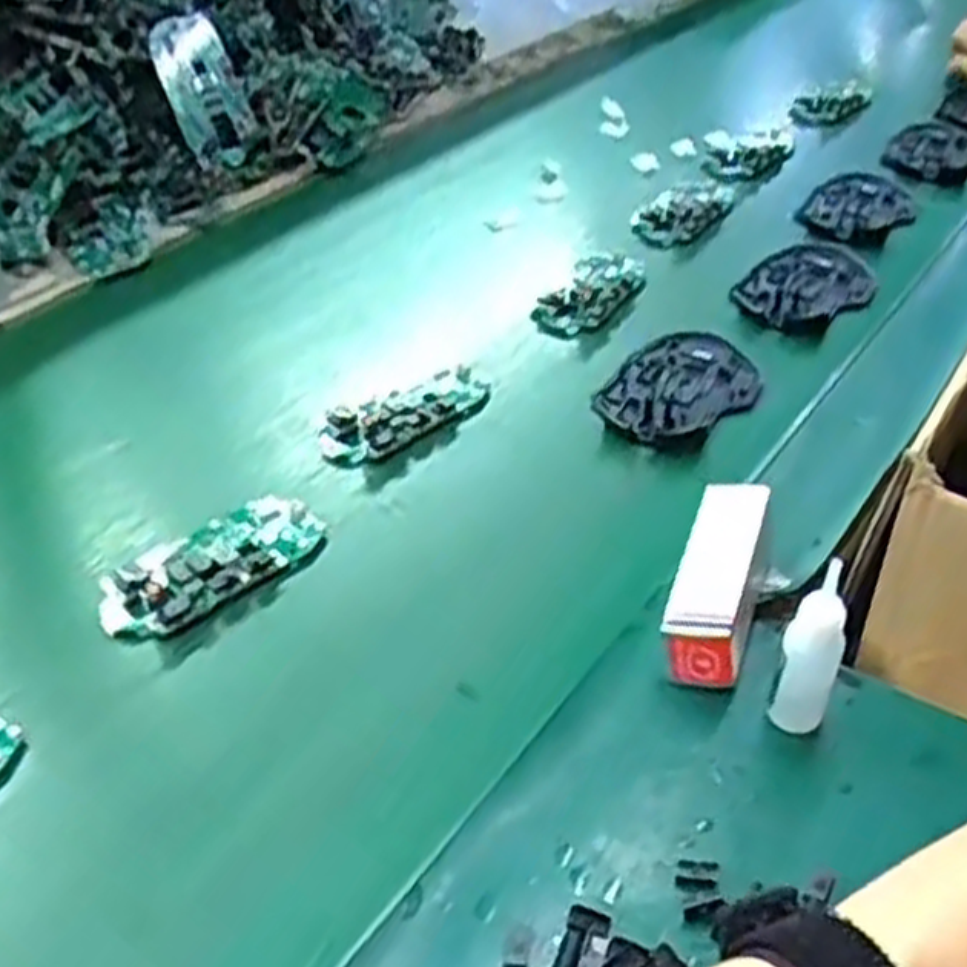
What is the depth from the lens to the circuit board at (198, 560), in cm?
50.6
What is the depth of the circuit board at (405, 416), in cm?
61.2
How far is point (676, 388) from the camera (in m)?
0.653
